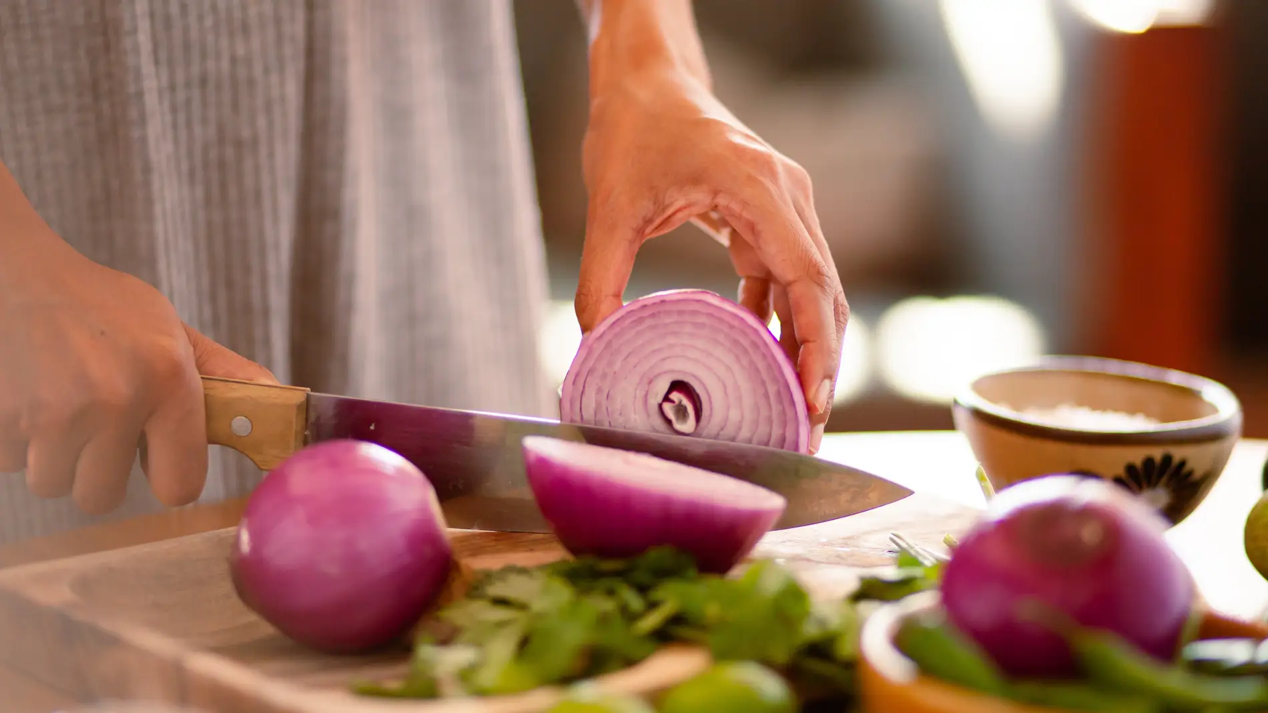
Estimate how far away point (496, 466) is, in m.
0.99
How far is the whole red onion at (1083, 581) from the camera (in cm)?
81.3
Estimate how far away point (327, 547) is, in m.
0.87
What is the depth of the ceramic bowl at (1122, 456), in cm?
100.8
